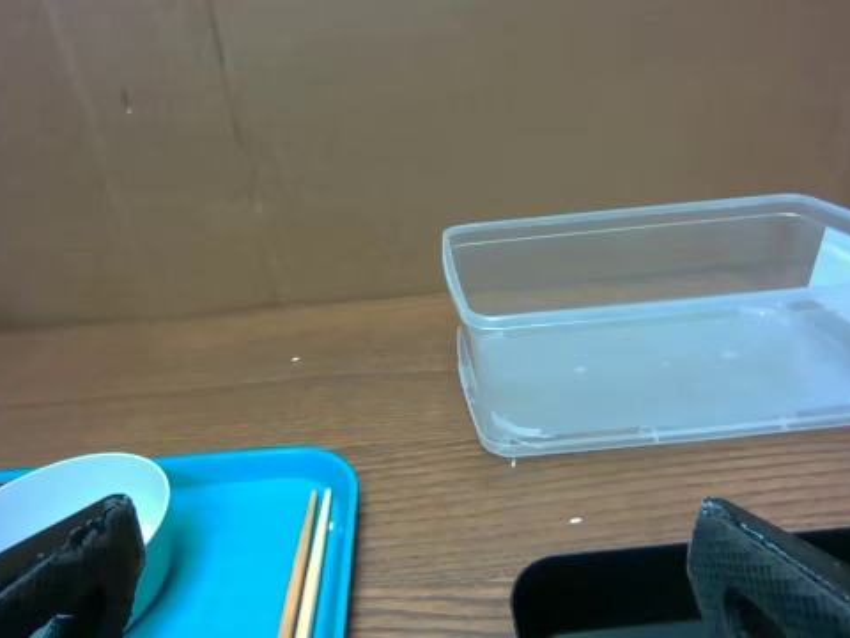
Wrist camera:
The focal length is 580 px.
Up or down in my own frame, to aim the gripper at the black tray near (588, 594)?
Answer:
Down.
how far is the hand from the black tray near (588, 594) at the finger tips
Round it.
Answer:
0.20 meters.
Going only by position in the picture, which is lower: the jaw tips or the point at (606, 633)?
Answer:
The point at (606, 633).
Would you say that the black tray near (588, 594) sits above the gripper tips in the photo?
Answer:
No.
